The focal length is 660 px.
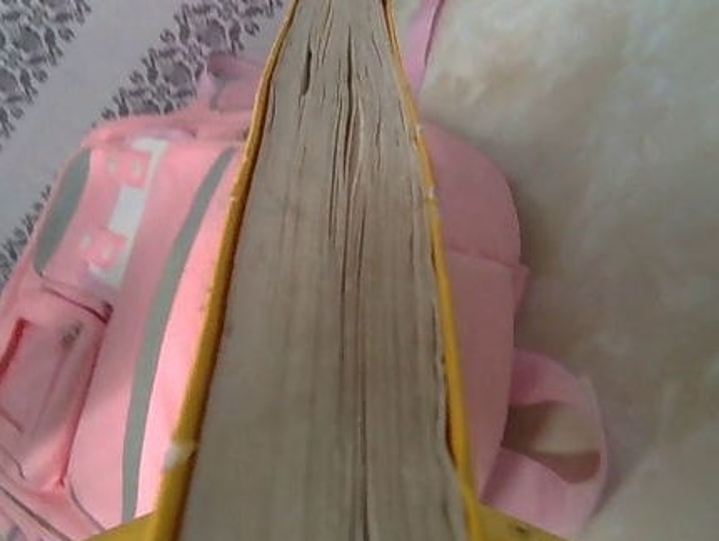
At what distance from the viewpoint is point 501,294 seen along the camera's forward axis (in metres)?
0.278

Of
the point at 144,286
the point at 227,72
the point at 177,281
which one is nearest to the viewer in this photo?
the point at 177,281

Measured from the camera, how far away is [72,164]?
492mm

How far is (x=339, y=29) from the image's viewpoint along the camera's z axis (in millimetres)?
112

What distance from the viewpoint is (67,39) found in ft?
2.001

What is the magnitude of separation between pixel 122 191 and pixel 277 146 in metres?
0.356

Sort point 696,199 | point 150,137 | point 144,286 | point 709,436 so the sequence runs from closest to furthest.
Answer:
point 709,436
point 696,199
point 144,286
point 150,137

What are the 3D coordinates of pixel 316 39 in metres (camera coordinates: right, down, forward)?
(-0.007, -0.039, 0.110)

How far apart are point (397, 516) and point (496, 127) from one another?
324 millimetres

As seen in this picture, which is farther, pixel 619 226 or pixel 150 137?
pixel 150 137

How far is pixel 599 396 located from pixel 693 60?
5.86 inches

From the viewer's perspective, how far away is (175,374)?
0.918ft

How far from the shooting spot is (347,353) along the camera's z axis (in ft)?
0.242

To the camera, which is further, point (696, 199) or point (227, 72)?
point (227, 72)

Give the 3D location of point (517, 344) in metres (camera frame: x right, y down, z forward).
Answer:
(0.069, 0.033, 0.293)

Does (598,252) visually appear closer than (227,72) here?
Yes

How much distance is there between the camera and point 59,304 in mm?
448

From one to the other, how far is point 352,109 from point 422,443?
53 mm

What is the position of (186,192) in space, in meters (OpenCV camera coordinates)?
(-0.092, -0.041, 0.343)

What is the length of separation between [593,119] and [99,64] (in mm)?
506

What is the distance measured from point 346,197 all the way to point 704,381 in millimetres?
190

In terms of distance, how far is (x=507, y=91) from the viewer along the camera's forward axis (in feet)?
1.205

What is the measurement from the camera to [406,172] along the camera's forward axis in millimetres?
92
